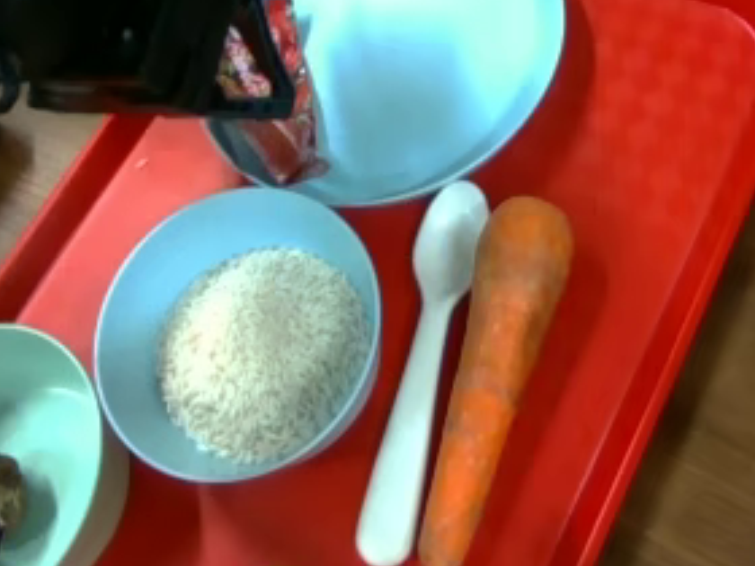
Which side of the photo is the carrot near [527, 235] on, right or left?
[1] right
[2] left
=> 1
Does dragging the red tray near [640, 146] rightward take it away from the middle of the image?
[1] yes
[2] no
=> 1
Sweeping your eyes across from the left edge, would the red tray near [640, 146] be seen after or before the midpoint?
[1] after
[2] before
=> 1
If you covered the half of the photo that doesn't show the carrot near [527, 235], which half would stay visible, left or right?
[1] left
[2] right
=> 2
